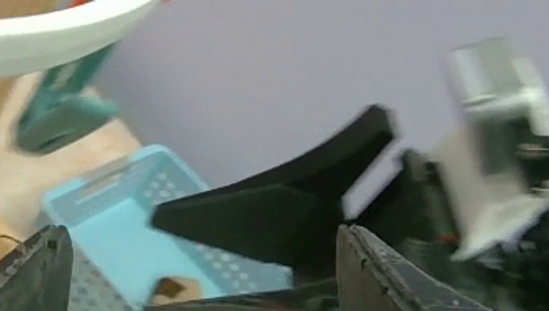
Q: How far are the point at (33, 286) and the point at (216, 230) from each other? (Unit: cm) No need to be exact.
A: 22 centimeters.
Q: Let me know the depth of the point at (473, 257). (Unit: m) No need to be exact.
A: 0.28 meters.
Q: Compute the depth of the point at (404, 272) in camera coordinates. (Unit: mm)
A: 115 millimeters.
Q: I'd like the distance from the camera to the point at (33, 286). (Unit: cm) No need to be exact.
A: 11 centimeters.
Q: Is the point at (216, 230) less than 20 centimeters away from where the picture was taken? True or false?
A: False.
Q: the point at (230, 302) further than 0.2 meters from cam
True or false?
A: True.
